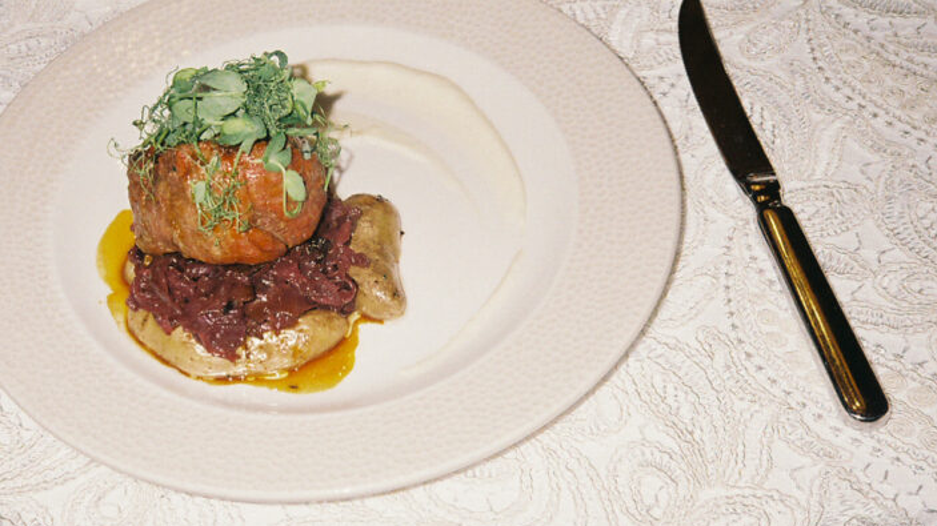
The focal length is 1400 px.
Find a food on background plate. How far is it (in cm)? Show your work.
Pixel: (249, 228)
Endpoints: (213, 71), (281, 373)
Span in pixels = sqrt((281 - 213)^2 + (373 - 71)^2) = 310 px
Real span ≈ 11.7 cm
Distance = focal length * real span / span in pixels = 1400 * 11.7 / 310 = 52.8 cm
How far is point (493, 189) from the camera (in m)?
0.56
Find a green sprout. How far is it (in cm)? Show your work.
Pixel: (240, 127)
Endpoints: (141, 135), (327, 127)
Span in pixels = sqrt((327 - 141)^2 + (135 - 127)^2) = 186 px
Real span ≈ 6.9 cm
Distance = focal length * real span / span in pixels = 1400 * 6.9 / 186 = 51.9 cm
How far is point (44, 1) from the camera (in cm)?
64.7
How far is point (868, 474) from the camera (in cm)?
45.0
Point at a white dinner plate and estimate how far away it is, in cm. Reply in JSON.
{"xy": [456, 179], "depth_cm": 57.2}
